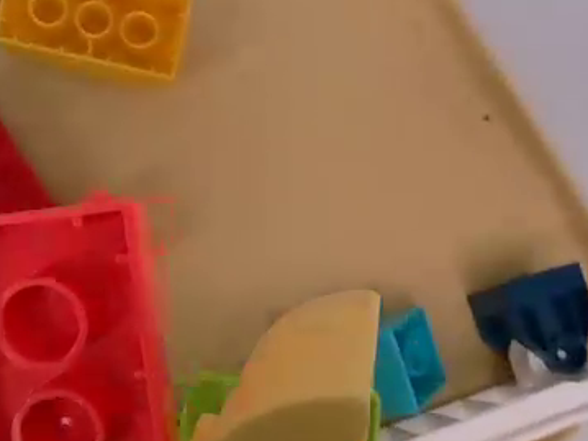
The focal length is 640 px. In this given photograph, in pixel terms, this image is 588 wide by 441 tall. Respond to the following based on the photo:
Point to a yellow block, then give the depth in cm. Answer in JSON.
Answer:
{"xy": [94, 17], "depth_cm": 24.1}

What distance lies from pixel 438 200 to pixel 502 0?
0.092 meters

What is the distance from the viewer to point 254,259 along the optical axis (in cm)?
25.7

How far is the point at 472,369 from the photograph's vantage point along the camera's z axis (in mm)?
266

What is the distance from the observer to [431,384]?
0.238 metres

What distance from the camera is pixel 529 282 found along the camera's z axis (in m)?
0.244

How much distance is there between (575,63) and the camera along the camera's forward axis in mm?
292

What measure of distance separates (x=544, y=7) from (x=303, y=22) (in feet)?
0.349

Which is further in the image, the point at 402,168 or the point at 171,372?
the point at 402,168

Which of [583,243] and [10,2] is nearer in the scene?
[10,2]

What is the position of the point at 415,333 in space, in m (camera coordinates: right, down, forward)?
(0.046, 0.043, 0.242)

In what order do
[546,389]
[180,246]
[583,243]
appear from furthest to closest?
[583,243]
[180,246]
[546,389]

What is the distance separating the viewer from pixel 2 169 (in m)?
0.226

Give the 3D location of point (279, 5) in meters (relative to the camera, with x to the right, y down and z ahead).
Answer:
(-0.007, -0.087, 0.272)

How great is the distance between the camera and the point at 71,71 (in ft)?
0.823

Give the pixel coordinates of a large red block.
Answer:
(49, 413)

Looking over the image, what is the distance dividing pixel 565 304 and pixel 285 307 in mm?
106

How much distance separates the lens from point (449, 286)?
0.270 m

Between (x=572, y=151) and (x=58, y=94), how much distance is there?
0.710ft
